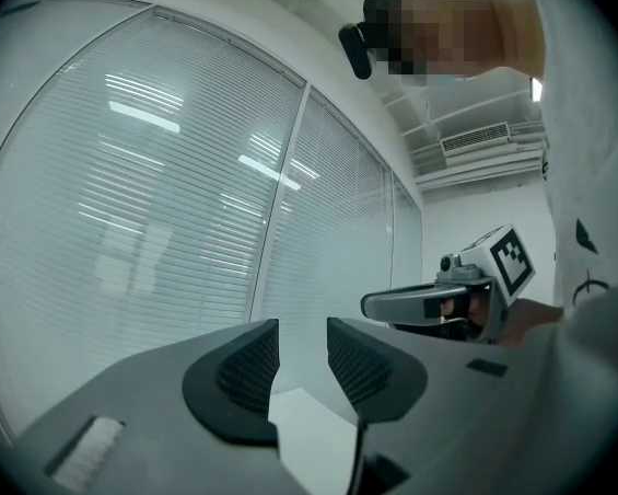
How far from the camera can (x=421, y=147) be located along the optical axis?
81.75 inches

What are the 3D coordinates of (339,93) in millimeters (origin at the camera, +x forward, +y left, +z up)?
(983, -255, 1188)

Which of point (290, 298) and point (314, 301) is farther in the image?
point (314, 301)

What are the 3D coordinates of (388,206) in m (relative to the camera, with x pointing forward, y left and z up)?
(1.347, -0.700, 0.353)

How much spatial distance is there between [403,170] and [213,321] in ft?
7.217

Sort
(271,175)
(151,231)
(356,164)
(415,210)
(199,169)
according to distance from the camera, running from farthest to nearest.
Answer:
(415,210) > (356,164) > (271,175) > (199,169) > (151,231)

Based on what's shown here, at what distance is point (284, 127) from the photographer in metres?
0.665

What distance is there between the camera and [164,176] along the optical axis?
1.196 feet

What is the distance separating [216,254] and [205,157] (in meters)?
0.331

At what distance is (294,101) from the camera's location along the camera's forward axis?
2.332 feet

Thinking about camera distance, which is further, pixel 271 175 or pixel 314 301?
pixel 314 301

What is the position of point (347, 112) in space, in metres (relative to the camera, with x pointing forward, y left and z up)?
(1.014, -0.302, 1.013)

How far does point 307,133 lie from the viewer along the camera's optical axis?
0.771 meters

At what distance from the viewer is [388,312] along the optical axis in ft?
0.481

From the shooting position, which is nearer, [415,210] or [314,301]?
[314,301]

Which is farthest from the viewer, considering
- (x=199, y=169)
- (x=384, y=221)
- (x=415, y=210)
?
(x=415, y=210)

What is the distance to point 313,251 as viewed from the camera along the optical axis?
753 mm

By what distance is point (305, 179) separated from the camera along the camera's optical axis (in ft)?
2.442

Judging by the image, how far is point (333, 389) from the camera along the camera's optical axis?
785 mm

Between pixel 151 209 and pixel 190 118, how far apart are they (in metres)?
0.346

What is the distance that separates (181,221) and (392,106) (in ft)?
8.420

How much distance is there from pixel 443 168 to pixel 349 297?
2.746 meters

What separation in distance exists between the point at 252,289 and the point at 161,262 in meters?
0.304
